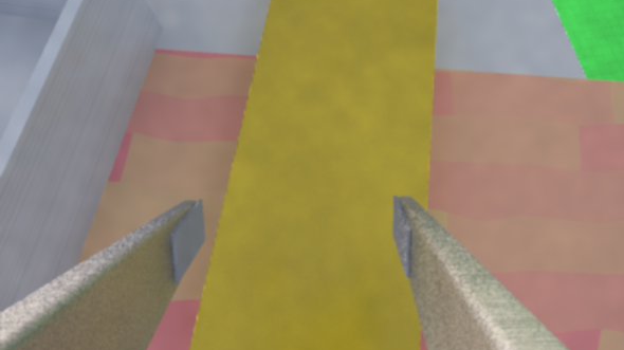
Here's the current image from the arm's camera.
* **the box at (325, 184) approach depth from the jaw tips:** 89 millimetres
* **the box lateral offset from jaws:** 8 millimetres to the right
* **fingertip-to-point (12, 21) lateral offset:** 213 millimetres to the left
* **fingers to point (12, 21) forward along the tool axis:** 182 millimetres
